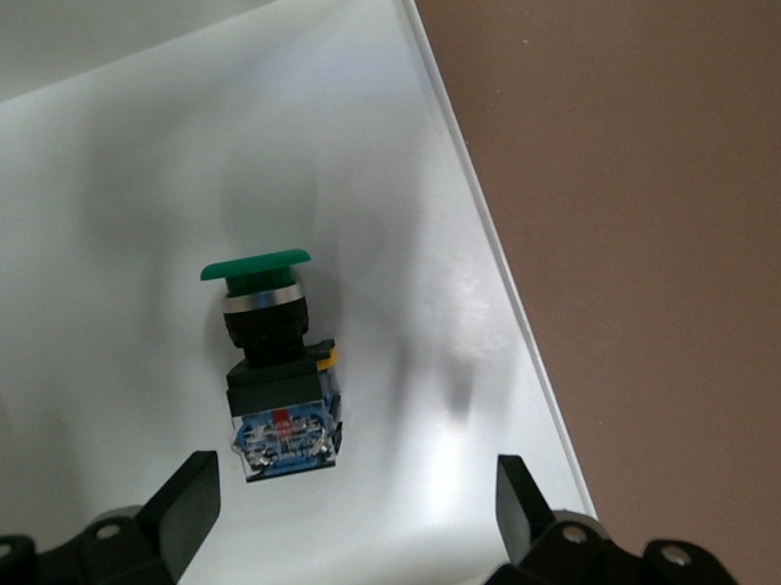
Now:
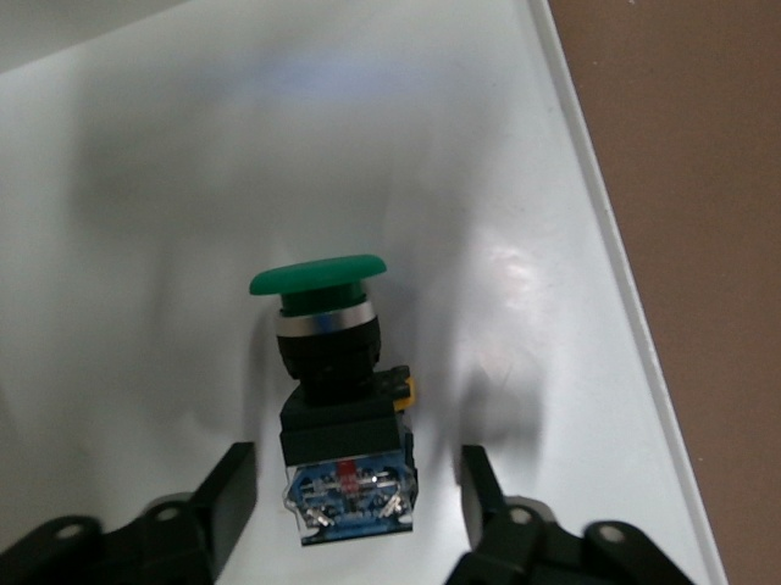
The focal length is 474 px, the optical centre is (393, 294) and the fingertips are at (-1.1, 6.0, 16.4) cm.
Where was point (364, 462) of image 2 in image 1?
[294, 411]
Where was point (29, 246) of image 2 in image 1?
[23, 246]
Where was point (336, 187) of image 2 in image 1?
[273, 195]
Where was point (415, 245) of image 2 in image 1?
[337, 241]
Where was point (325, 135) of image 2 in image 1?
[264, 154]
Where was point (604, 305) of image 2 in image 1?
[488, 286]
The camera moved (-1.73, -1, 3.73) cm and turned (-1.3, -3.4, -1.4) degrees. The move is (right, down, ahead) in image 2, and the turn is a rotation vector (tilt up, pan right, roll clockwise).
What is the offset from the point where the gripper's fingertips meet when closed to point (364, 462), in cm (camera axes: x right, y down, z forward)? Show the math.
Match in image 1: (294, 411)
Lens distortion: small
With the camera's turn undone = (294, 411) rotated by (1.3, 3.4, 1.4) degrees = (321, 396)
Shift in y = 396 − 462 = -66 px
Pixels from centre = 396 − 294 = 102 px
Depth = (focal length × move down − pixels from centre × move ahead) ÷ shift = (474 × (-1) − 102 × 3.73) ÷ (-66) = (-474 − 380.46) ÷ (-66) = -854.46 ÷ (-66) = 12.9 cm
Right of the camera = (x − centre x) × depth ÷ focal length = (364 − 393) × 12.9 ÷ 474 = -0.8 cm
Down from the camera = (y − centre y) × depth ÷ focal length = (462 − 294) × 12.9 ÷ 474 = 4.6 cm
Offset = (right, down, depth) − fingertips = (-0.8, 4.6, 12.9) − (-1.1, 6.0, 16.4) = (0.3, -1.4, -3.5) cm
Is that point where the fingertips would close? maybe
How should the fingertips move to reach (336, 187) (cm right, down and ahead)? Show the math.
Match in image 1: (273, 195)
Lens distortion: small
With the camera's turn undone = (273, 195) rotated by (1.3, 3.4, 1.4) degrees = (305, 183)
Shift in x = 305 − 336 = -31 px
Pixels from centre = 305 − 393 = -88 px
Depth = (focal length × move right − pixels from centre × move ahead) ÷ shift = (474 × (-1.73) − (-88) × 3.73) ÷ (-31) = (-820.02 − (-328.24)) ÷ (-31) = -491.78 ÷ (-31) = 15.9 cm
Right of the camera = (x − centre x) × depth ÷ focal length = (336 − 393) × 15.9 ÷ 474 = -1.9 cm
Down from the camera = (y − centre y) × depth ÷ focal length = (187 − 294) × 15.9 ÷ 474 = -3.6 cm
Offset = (right, down, depth) − fingertips = (-1.9, -3.6, 15.9) − (-1.1, 6.0, 16.4) = (-0.8, -9.6, -0.5) cm
Is that point where the fingertips would close? no
